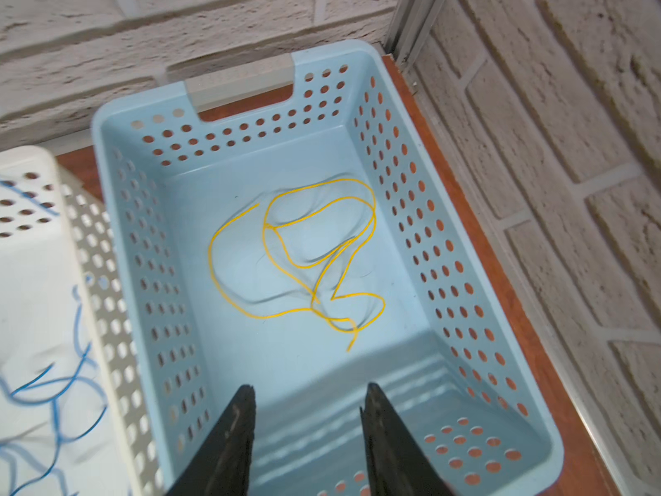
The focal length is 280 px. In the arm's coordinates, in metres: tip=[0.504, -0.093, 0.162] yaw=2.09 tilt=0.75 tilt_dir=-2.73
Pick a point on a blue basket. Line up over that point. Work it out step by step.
Blue basket: at (361, 53)
Spot straight below the gripper: (295, 358)
Error right in the image ≈ 0.044 m
Error up in the image ≈ 0.219 m
Image right, in the arm's axes = (cos(yaw), sin(yaw)) = (cos(2.09), sin(2.09)) = (-0.496, 0.868)
Image up, in the arm's axes = (-sin(yaw), cos(yaw)) = (-0.868, -0.496)
Move = error right × image right + error up × image up = 0.044 × (-0.496, 0.868) + 0.219 × (-0.868, -0.496) = (-0.212, -0.070) m
New position = tip + move = (0.504, -0.093) + (-0.212, -0.070) = (0.292, -0.163) m
Distance to move = √((-0.212)² + (-0.070)²) = 0.223 m
Already lined up (within 0.02 m)? 0.223 ≥ 0.02, so no
